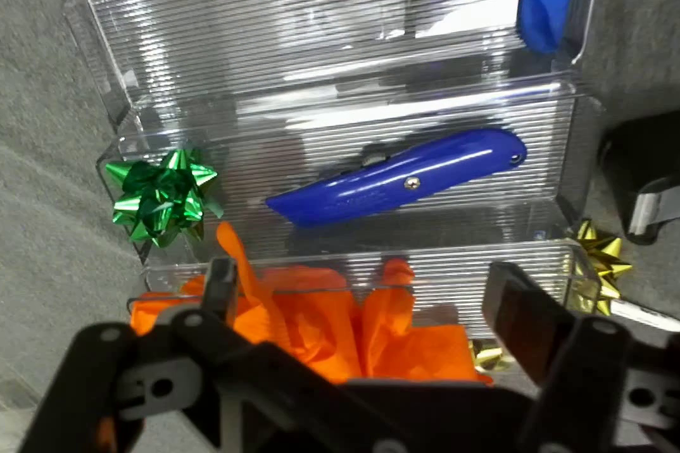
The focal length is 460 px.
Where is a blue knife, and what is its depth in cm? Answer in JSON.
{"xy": [399, 178], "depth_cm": 24.8}
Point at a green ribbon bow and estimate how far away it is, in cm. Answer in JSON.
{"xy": [161, 203], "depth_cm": 26.8}
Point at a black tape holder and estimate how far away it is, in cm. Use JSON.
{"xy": [632, 162], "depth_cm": 24.5}
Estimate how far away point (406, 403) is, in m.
0.089
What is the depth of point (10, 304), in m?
0.461
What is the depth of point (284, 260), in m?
0.274
